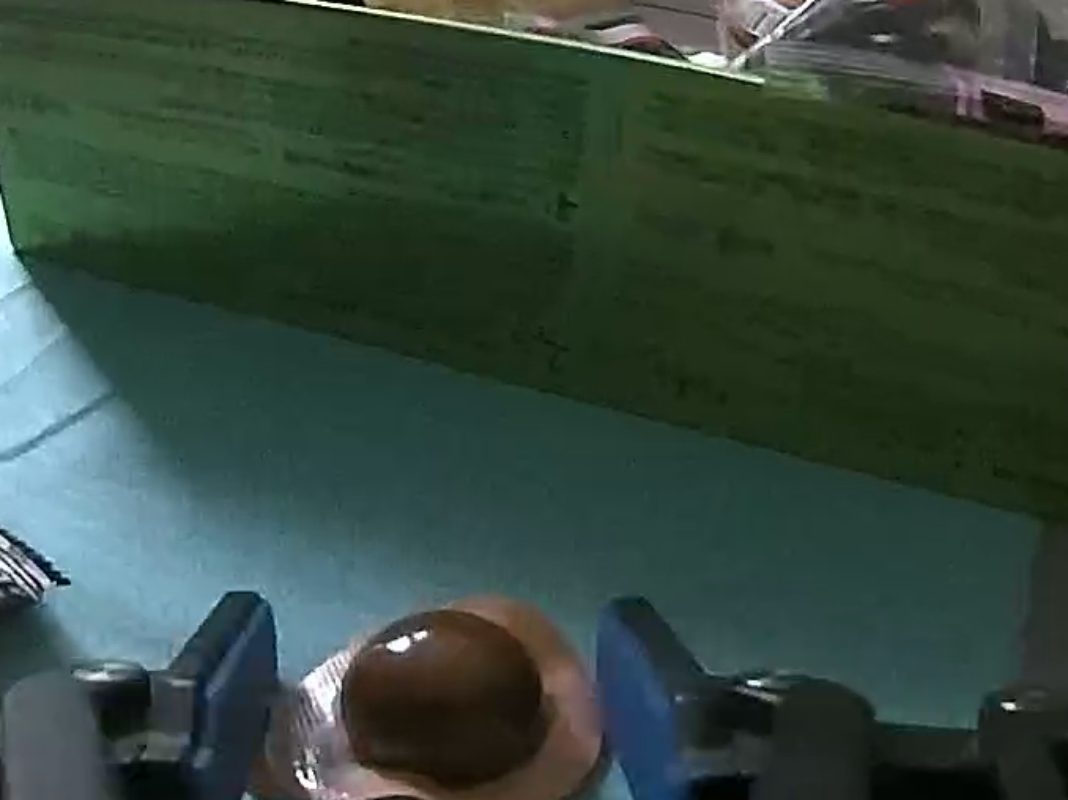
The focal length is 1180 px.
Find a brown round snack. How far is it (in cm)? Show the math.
Position in the image: (445, 692)
Endpoints: (347, 670), (547, 721)
Apparent size = sqrt((547 - 347)**2 + (721 - 670)**2) = 206 px
Real size ~ 2.7 cm
Depth = focal length * real size / apparent size = 1180 * 2.7 / 206 = 15.5 cm
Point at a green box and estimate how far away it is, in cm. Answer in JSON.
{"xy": [830, 281], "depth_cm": 18.2}
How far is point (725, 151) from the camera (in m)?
0.176
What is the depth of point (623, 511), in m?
0.195
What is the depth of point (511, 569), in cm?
18.4
